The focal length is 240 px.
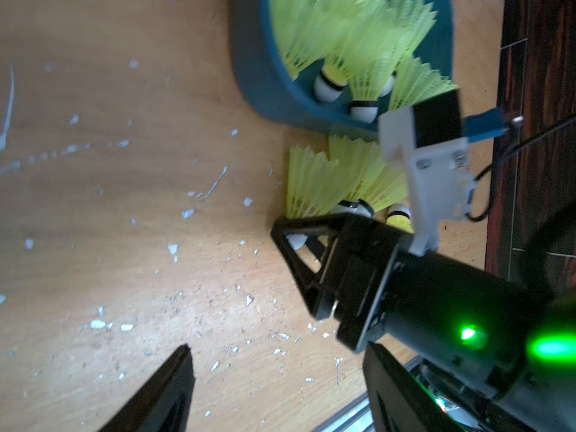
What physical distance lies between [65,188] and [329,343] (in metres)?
0.276

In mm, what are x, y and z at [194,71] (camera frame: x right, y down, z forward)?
(-67, -96, 169)

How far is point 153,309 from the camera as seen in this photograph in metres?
0.162

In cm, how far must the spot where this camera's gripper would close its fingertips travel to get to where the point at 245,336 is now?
12.8

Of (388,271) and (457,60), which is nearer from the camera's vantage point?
(388,271)

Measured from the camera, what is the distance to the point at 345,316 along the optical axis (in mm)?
137

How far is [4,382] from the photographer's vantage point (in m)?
0.118

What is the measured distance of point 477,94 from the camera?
1.736 ft

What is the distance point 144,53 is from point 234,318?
192 millimetres

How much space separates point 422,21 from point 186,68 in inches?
9.35

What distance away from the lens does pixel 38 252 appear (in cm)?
12.3

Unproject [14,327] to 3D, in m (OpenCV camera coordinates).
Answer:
(-0.146, 0.056, 0.119)

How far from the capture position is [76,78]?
13.0cm

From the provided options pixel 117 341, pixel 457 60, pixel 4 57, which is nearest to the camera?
pixel 4 57

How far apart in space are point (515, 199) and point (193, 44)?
0.756m

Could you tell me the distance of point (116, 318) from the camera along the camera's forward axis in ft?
0.485

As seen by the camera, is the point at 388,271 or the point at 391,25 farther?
the point at 391,25

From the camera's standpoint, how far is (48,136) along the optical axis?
124 mm

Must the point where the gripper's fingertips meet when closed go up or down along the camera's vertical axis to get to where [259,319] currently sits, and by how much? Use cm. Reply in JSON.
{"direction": "down", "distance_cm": 3.7}

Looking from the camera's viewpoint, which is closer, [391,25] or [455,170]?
[455,170]

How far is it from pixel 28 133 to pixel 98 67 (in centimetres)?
5.1

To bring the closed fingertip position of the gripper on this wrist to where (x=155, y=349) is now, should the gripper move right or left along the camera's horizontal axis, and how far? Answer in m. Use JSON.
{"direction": "left", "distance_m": 0.087}

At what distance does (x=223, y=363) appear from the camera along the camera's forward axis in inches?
7.78

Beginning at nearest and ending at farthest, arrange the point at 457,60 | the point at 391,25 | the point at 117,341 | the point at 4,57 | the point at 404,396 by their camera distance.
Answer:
the point at 404,396
the point at 4,57
the point at 117,341
the point at 391,25
the point at 457,60

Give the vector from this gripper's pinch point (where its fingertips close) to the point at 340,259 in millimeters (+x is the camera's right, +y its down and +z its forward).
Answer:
(37, -26, 54)

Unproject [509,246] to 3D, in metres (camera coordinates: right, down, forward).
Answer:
(0.531, 0.070, 0.619)

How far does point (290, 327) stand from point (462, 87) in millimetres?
518
